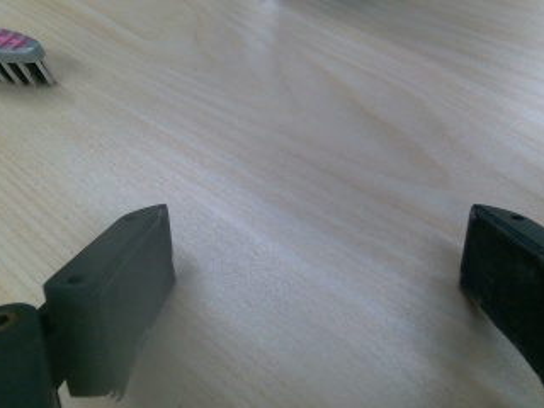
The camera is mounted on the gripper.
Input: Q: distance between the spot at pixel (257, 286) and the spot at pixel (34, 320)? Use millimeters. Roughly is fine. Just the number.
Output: 55
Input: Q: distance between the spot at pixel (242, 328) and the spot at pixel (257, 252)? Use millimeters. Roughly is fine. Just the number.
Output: 22
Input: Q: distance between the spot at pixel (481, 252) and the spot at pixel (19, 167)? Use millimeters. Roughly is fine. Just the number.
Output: 140
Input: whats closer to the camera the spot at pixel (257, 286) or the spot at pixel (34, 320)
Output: spot at pixel (34, 320)
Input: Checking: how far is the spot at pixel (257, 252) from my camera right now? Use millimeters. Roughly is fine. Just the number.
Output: 107
